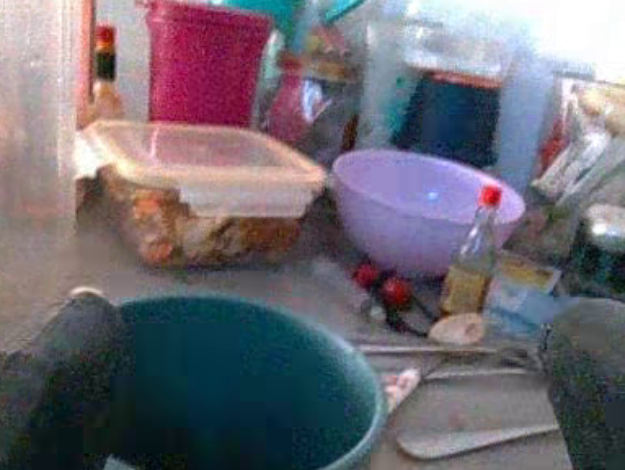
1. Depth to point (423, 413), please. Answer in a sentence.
In this image, the depth of point (423, 413) is roughly 29.9cm.
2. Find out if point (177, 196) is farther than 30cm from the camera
yes
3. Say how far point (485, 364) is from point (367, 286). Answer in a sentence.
Measured in 3D, the distance from point (485, 364) to point (367, 286) is 9.2cm.
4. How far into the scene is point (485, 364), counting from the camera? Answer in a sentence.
The range from the camera to point (485, 364) is 35.3cm.
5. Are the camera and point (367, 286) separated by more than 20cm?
yes
